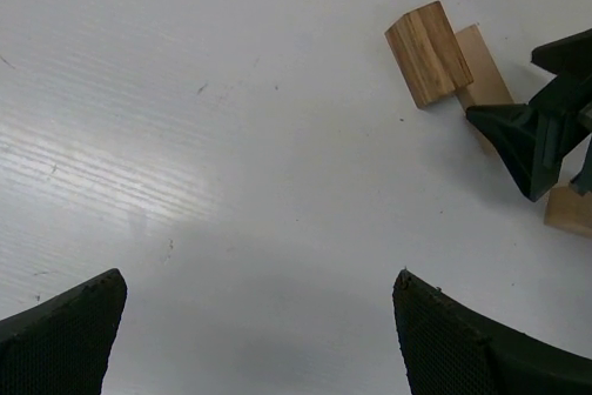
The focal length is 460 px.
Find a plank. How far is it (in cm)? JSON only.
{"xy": [422, 41], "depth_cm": 29.9}
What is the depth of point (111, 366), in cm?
28.4
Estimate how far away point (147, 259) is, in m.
0.29
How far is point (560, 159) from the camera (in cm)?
24.5
